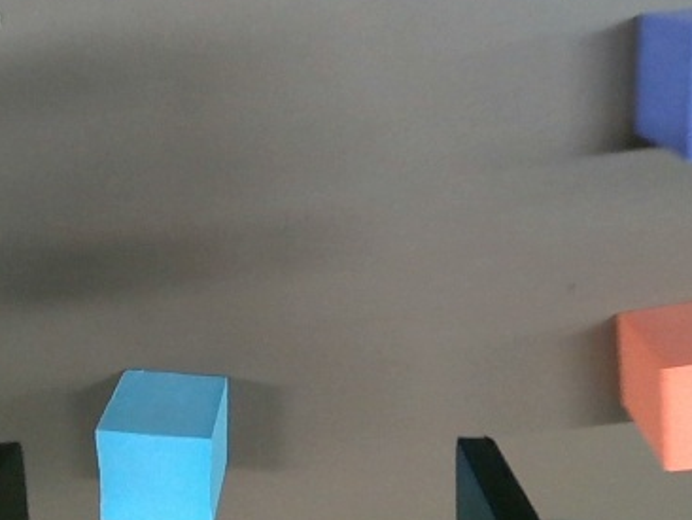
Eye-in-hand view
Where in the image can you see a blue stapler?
I can't answer that: there isn't a blue stapler in the photo.
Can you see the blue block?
Yes.
